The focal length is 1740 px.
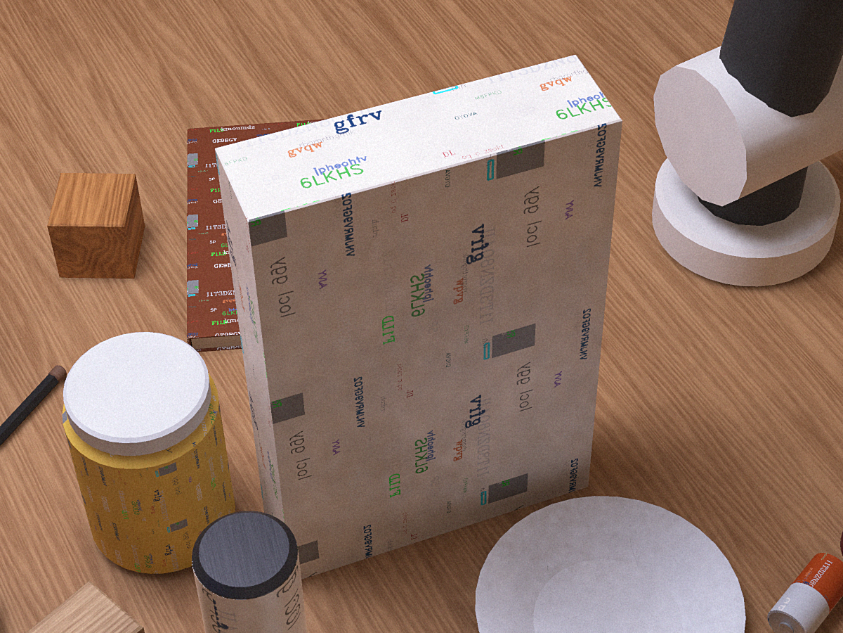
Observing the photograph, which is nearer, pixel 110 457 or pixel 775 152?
pixel 110 457

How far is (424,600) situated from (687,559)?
0.15m

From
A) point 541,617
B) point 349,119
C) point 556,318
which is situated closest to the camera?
point 349,119

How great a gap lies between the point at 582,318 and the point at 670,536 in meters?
0.16

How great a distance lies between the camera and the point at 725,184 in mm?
1105

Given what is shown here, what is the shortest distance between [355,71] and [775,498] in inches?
19.05

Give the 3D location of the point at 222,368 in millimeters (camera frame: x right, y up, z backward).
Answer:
(-129, -34, -1123)

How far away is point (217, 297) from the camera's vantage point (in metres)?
1.15

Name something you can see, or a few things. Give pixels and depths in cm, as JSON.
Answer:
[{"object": "jar", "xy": [147, 449], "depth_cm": 93.1}, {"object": "box", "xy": [423, 306], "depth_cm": 88.1}]

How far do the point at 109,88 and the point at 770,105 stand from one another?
514 millimetres

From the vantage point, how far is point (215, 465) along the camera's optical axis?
97.6cm

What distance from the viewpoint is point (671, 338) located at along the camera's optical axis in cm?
113.5

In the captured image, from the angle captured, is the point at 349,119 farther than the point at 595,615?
No

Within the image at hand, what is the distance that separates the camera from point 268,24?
1364 millimetres

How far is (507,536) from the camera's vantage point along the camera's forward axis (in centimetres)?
100.5

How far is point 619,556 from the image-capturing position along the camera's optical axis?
1014 mm

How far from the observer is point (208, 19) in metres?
1.37

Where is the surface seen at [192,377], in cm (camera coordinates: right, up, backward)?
(-12.6, -3.3, -95.3)
